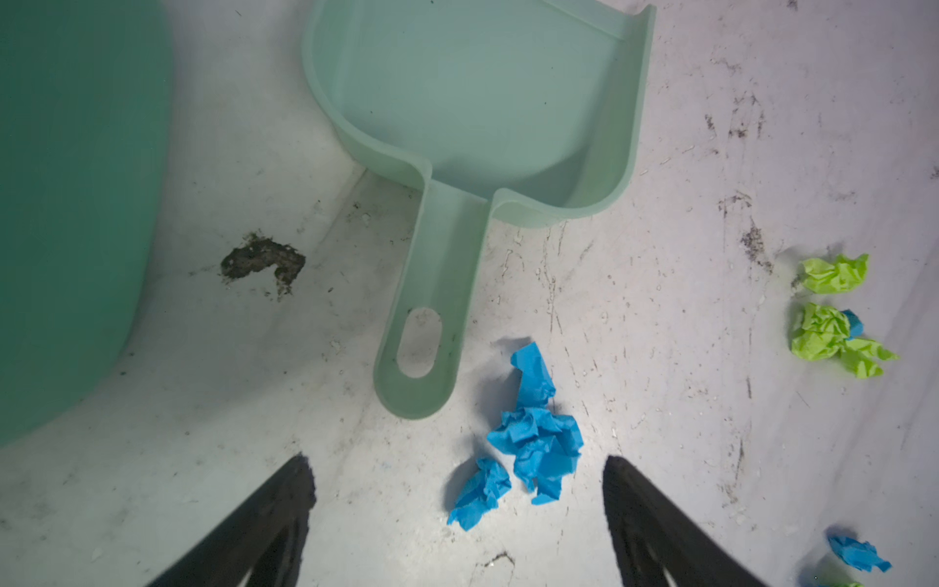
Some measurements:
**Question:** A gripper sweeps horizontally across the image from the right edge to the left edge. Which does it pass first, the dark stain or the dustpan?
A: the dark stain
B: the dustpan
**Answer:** B

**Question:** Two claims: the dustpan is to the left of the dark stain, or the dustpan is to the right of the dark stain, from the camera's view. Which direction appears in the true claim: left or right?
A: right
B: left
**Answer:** A

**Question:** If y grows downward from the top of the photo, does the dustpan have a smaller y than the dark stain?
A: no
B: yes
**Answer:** B

